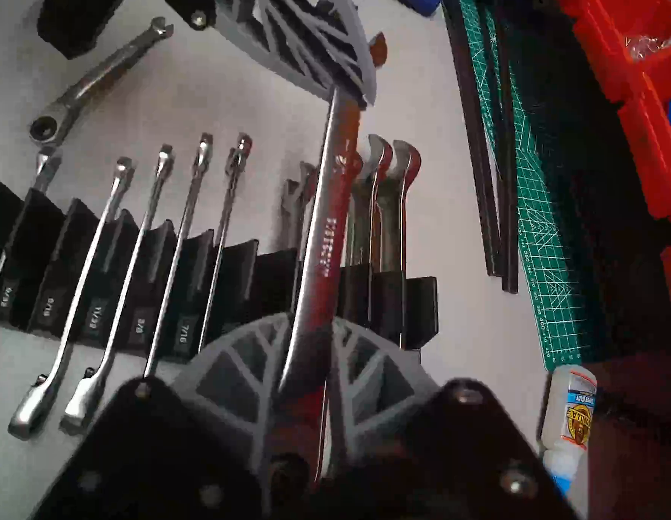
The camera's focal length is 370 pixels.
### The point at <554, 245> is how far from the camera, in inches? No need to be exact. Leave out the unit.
12

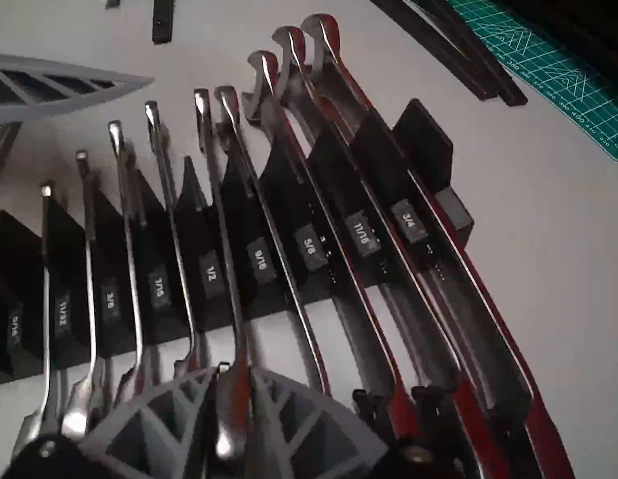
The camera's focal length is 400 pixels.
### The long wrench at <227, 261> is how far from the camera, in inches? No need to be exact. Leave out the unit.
5

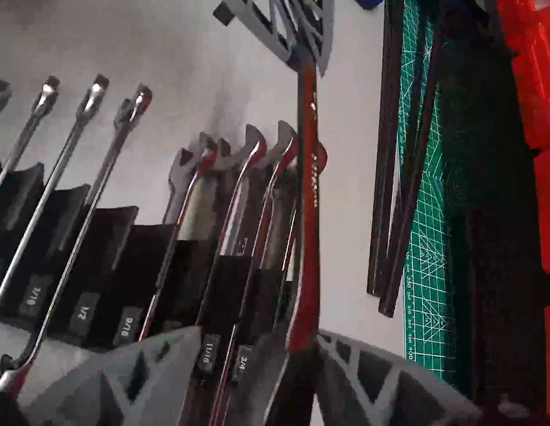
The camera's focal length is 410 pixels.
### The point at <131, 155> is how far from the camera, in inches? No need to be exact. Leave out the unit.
8

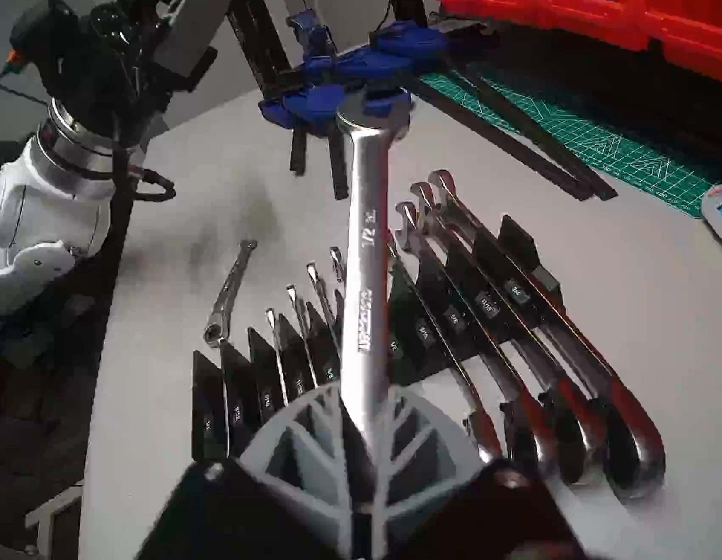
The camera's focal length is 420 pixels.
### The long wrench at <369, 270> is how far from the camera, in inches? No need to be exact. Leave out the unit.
5

